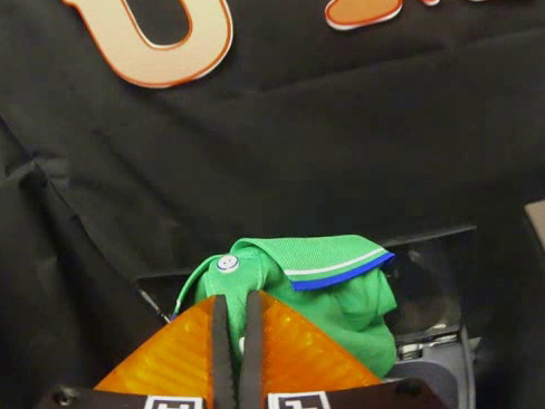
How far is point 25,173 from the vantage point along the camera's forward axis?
26.05 inches

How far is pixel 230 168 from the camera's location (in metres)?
0.706

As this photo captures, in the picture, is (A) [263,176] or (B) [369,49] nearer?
(B) [369,49]

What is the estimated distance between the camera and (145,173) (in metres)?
0.749

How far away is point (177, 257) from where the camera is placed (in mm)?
912

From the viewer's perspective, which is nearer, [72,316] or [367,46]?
[367,46]

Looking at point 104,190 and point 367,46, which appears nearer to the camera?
point 367,46

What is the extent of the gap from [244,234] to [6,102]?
642 mm

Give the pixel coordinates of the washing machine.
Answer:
(439, 359)

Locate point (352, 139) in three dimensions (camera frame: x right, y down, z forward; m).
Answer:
(0.146, -0.131, 0.630)

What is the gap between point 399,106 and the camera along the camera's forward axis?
1.896ft

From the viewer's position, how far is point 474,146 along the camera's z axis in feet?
1.982

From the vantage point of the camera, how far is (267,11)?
19.40 inches

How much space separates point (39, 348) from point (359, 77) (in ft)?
3.057

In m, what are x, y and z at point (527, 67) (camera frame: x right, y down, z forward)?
(0.482, -0.251, 0.488)

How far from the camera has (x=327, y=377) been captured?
0.295 feet

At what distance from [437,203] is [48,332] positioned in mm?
909

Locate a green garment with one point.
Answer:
(333,286)

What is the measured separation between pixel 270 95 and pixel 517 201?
59.8cm
